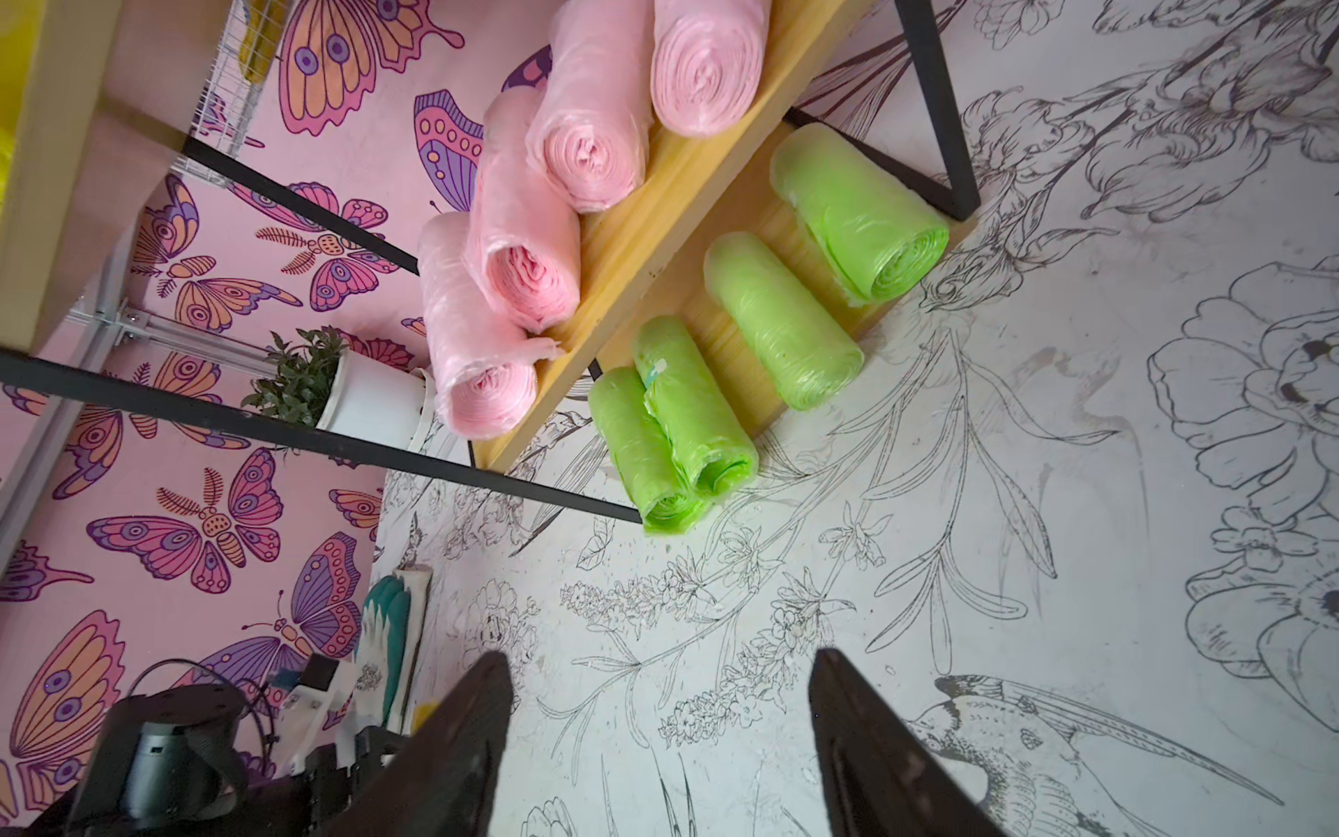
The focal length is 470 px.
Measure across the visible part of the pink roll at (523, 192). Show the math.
True span: about 13.1 cm
Edge pixels: (523, 86), (523, 328)
Apparent span = 328 - 86 = 242 px
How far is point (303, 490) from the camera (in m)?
0.80
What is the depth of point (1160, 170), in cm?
24.1
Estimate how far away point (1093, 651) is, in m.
0.21
